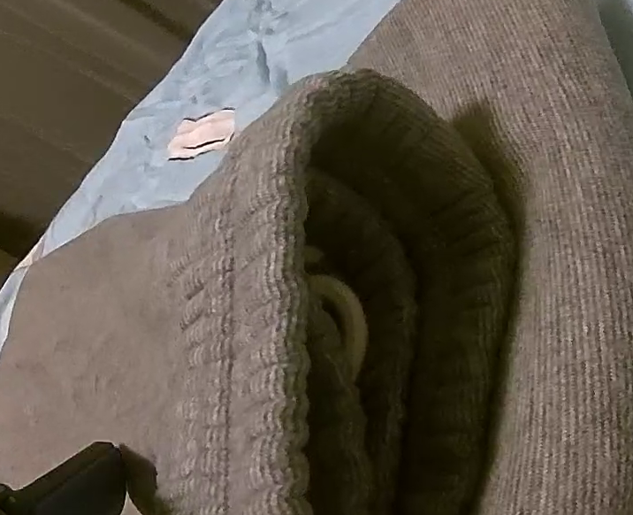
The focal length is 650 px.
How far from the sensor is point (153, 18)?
50.34 inches

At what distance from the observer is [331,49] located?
0.32 metres

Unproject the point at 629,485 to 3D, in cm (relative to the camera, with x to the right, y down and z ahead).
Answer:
(4.9, 3.5, 9.1)

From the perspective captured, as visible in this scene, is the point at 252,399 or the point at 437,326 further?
the point at 437,326

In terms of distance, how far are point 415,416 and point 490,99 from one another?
0.236 feet

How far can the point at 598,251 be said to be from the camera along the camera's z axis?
11.1cm

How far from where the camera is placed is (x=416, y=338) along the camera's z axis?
11.4cm

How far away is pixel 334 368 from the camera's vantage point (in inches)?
3.83

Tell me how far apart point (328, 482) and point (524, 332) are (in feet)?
0.15

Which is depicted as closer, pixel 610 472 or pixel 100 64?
pixel 610 472

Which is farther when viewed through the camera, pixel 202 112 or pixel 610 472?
pixel 202 112

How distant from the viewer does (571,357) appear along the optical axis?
0.10 m

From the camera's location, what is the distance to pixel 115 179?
0.57 m

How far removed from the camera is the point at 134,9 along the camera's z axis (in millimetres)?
1260

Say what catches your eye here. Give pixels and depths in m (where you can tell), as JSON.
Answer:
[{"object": "ribbed waistband", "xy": [250, 333]}, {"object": "pants", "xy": [568, 262], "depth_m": 0.113}]

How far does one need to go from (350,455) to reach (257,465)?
0.053 feet

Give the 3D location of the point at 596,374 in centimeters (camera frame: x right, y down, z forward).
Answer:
(4.6, 1.9, 10.1)
